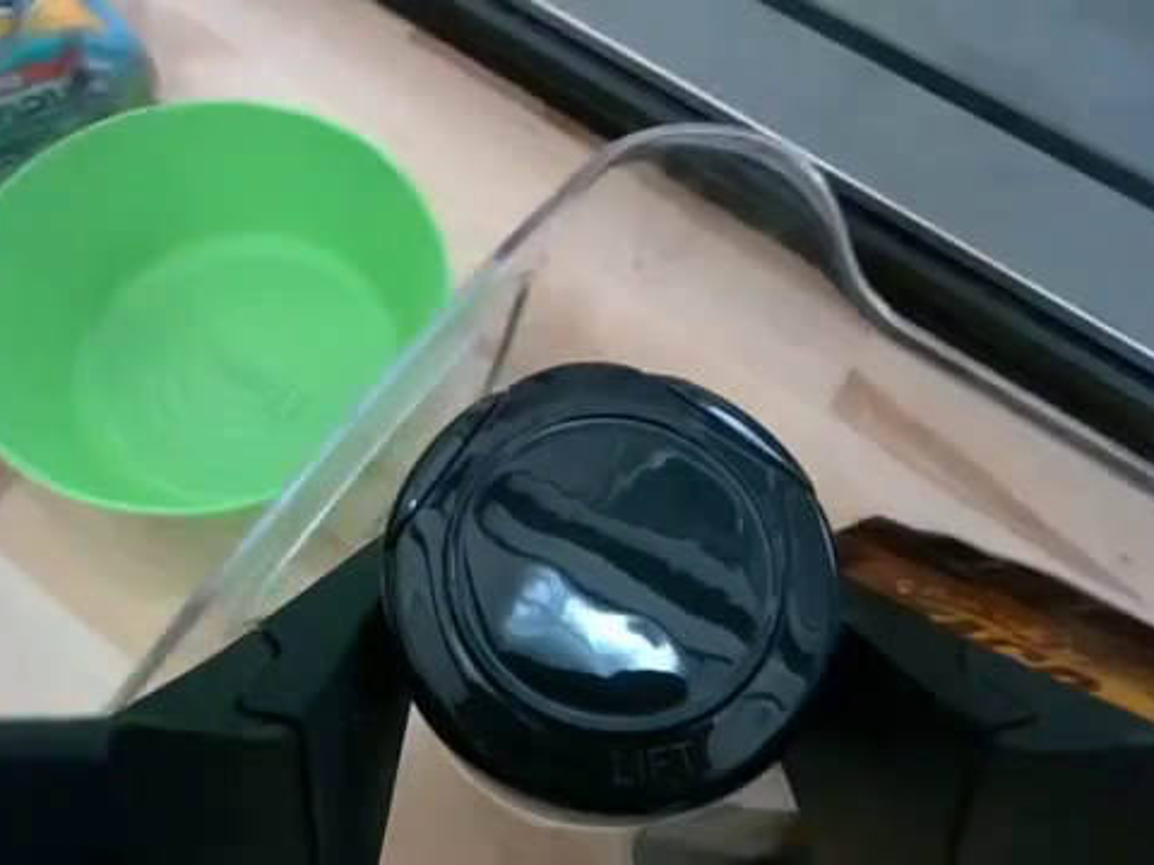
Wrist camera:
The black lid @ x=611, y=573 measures forty-three millimetres across.
